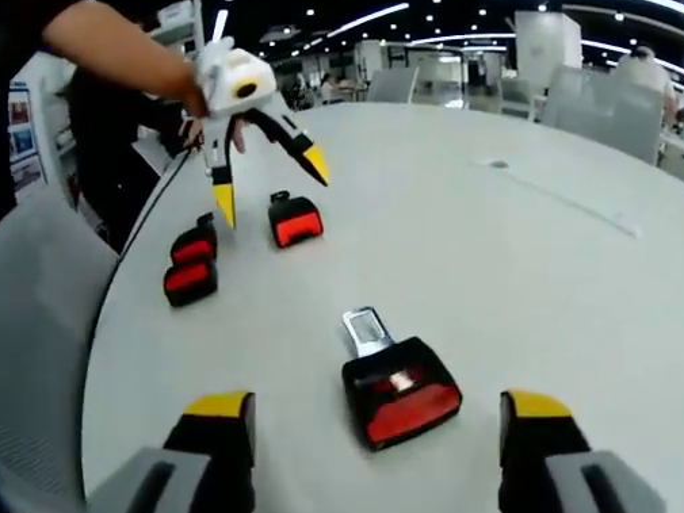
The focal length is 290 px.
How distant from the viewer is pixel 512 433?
0.068m

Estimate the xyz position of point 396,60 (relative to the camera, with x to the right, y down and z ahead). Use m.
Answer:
(1.053, -4.221, 4.997)

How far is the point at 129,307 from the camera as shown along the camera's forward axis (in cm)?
24.7

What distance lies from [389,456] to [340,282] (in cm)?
14.0

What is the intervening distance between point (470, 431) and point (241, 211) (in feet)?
1.231

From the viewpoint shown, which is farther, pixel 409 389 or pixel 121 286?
pixel 121 286

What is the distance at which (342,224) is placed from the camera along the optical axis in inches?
12.05

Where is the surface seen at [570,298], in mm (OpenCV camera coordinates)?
(175, 31, 166)

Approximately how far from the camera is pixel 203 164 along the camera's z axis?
30.99 inches

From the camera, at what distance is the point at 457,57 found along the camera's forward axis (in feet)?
14.746

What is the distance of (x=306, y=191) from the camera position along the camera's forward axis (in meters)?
0.404

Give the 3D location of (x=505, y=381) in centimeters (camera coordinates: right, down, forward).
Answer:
(9.2, 7.0, 13.2)

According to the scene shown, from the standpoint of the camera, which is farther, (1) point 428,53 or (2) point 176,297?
(1) point 428,53

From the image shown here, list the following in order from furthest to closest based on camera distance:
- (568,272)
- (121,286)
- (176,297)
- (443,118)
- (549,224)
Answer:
(443,118), (121,286), (549,224), (176,297), (568,272)

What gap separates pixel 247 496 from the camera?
0.068 m

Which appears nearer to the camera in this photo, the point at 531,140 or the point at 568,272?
the point at 568,272

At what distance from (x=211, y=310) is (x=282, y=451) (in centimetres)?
14.0

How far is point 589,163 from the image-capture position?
40.9 cm

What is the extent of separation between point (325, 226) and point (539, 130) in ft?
2.539

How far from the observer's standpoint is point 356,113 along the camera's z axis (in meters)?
1.063

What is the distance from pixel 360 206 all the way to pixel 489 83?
18.861 ft

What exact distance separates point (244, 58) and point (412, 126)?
0.578 metres

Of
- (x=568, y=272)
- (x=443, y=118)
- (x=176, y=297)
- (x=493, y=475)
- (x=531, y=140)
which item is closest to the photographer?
(x=493, y=475)
